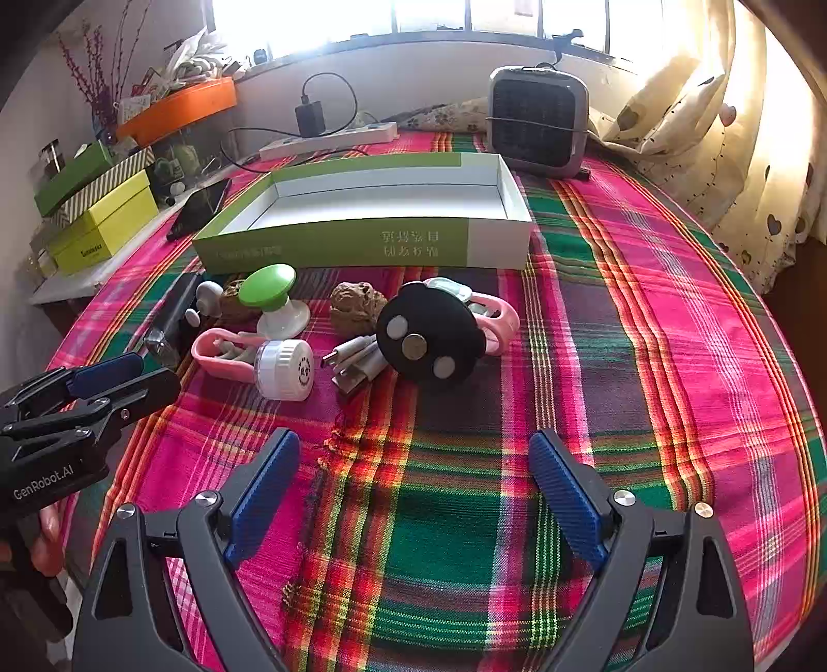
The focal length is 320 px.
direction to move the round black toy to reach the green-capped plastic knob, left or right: left
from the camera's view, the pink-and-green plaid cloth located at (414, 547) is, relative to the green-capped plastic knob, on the right.
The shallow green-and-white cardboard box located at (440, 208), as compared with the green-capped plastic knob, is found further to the right in the image.
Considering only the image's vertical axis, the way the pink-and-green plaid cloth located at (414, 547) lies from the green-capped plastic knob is down.
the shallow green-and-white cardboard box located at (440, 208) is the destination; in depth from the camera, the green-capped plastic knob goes farther
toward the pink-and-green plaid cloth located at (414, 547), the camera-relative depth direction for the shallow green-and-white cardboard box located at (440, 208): closer
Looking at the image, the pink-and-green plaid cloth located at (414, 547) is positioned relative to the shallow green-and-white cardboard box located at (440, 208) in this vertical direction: down.
